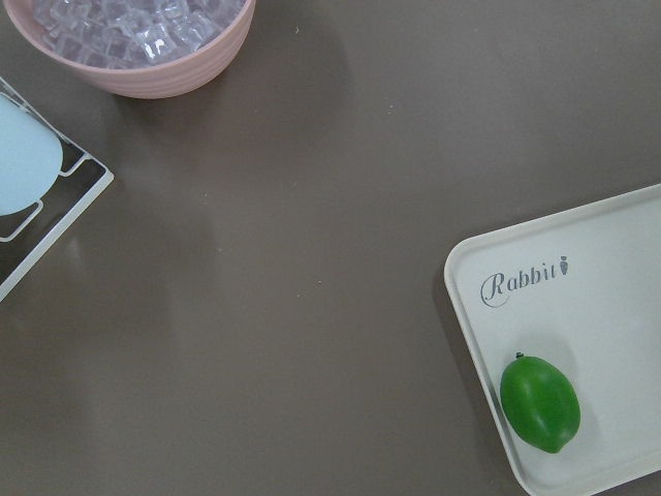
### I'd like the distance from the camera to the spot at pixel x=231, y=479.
37.0 cm

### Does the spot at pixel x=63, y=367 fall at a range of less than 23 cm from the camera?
nope

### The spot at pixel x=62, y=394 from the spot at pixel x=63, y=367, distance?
2.1 cm

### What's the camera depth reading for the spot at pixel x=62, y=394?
37.8 cm

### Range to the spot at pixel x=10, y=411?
37.2 cm

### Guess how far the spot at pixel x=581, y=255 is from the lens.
43.0 cm

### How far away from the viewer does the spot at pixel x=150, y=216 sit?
41.7 cm

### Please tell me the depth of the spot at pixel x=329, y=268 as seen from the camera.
41.5 cm

